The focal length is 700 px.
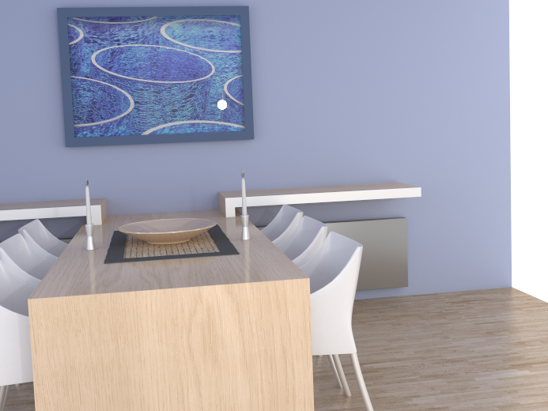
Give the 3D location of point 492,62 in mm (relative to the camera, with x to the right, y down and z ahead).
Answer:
(1596, -1044, 5104)

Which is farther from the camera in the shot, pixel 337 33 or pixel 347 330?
pixel 337 33

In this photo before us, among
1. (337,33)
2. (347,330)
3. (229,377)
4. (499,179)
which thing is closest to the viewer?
(229,377)

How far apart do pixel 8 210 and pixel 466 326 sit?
2879 millimetres

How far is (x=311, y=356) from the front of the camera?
104 inches

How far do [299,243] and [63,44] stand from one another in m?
2.08

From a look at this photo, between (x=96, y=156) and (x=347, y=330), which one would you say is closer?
(x=347, y=330)

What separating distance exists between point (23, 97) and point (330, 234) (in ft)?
8.15

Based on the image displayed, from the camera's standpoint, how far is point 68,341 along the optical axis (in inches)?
97.8

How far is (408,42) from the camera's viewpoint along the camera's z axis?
4.98 m

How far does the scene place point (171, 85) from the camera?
467 cm

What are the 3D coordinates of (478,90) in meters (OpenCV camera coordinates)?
(1.49, -0.84, 5.11)

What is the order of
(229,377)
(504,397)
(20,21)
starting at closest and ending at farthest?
(229,377)
(504,397)
(20,21)

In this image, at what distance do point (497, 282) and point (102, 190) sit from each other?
298 cm

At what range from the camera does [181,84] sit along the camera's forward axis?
4.67 m

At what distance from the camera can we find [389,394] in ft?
10.9

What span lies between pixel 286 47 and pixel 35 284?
2.50m

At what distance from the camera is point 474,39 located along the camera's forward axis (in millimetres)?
5060

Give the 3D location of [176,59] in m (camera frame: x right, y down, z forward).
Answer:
(-0.65, -0.97, 4.65)

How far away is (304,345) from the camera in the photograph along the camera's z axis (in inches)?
104

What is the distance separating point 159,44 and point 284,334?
8.72ft

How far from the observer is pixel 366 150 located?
502 centimetres

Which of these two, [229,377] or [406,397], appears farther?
[406,397]
